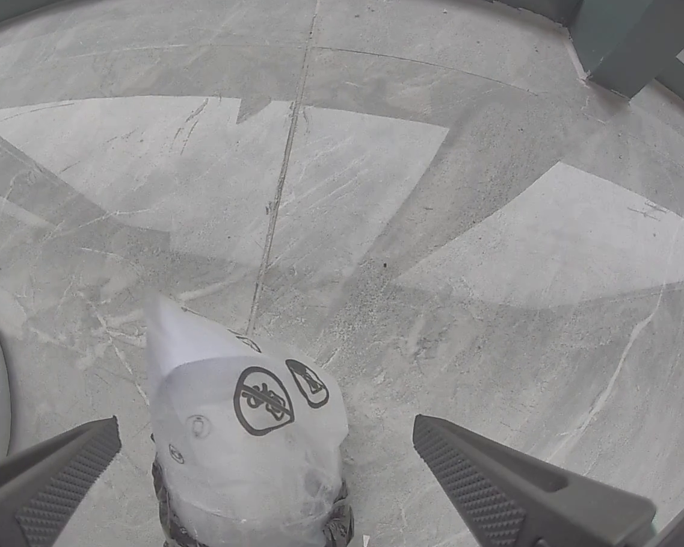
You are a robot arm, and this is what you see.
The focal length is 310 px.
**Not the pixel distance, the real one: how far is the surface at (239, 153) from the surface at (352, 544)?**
~25.0 cm.

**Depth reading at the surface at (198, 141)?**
~18.6 cm.

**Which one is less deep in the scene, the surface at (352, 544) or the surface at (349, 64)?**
The surface at (352, 544).

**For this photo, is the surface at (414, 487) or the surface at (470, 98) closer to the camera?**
The surface at (414, 487).

